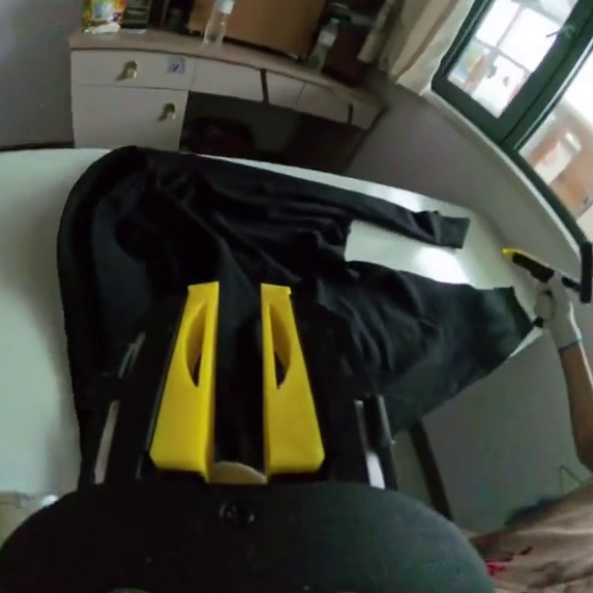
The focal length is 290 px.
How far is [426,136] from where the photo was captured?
1.042m

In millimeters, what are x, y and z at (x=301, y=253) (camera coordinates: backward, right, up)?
(-357, 7, 54)

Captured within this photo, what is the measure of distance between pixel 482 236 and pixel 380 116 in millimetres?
815

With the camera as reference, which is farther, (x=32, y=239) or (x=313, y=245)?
(x=313, y=245)

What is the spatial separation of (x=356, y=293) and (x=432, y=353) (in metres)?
0.141

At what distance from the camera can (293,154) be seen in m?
1.761

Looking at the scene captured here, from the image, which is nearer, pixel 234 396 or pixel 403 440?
pixel 234 396

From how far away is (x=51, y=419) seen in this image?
0.165m

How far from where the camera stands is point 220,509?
0.152 feet

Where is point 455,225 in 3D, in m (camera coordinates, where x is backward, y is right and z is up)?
(-0.629, 0.384, 0.164)

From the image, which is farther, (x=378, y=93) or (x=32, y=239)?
(x=378, y=93)

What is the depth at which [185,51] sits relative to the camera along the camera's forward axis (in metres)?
0.690

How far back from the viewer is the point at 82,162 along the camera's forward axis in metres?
0.300

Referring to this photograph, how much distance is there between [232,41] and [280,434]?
1.344 meters

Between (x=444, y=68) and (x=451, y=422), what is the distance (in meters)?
1.761

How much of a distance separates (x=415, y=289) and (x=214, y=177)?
0.335m

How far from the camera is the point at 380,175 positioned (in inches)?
51.00

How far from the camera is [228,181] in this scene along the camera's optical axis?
368 millimetres

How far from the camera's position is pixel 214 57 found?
747 millimetres

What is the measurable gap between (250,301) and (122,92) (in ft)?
3.223

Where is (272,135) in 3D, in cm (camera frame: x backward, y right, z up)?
(-165.7, -12.6, 101.9)

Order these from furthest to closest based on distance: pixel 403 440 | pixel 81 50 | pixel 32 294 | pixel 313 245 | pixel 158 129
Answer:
pixel 403 440 > pixel 158 129 > pixel 81 50 > pixel 313 245 > pixel 32 294

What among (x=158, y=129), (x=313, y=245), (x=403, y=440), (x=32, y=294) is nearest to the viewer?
(x=32, y=294)
